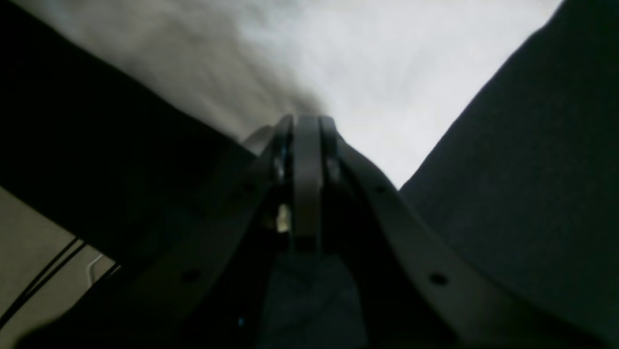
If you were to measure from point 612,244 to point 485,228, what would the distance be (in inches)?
3.14

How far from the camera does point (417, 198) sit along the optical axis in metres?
0.17

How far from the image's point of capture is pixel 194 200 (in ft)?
0.54

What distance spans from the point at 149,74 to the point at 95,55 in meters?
0.03

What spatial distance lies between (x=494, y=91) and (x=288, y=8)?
0.11 meters

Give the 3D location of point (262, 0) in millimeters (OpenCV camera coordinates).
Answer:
(-23, -82, 148)

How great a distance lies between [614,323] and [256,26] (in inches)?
10.72

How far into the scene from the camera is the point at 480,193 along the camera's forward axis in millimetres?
173

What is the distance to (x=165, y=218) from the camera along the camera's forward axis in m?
0.17

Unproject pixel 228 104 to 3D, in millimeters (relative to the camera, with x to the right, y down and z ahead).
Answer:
(-40, -34, 155)

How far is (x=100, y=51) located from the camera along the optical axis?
0.15 metres

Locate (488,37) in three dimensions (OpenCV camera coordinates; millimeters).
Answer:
(91, -69, 157)

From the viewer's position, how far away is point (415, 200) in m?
0.17

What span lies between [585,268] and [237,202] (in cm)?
21.5

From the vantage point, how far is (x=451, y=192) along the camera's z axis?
17.2cm

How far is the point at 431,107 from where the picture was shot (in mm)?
162

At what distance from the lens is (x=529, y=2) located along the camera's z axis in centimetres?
15.5

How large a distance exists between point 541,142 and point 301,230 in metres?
0.15
